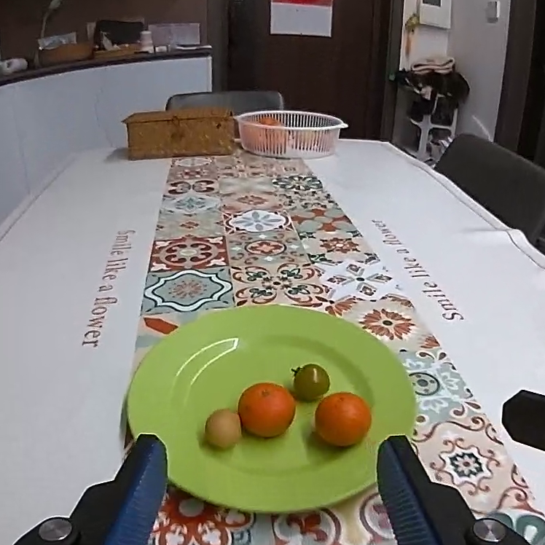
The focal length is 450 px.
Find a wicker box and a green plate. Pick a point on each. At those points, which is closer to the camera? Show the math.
Wicker box: at (179, 132), depth ≈ 93.8 cm
Green plate: at (248, 476), depth ≈ 28.0 cm
Compare the depths: 28.0 < 93.8
Closer to the camera: green plate
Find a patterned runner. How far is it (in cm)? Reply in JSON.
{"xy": [256, 243], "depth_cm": 58.6}
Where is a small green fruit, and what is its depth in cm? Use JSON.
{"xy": [312, 382], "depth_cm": 33.8}
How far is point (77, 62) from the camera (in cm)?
156.7
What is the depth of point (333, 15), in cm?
194.6
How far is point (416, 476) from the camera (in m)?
0.099
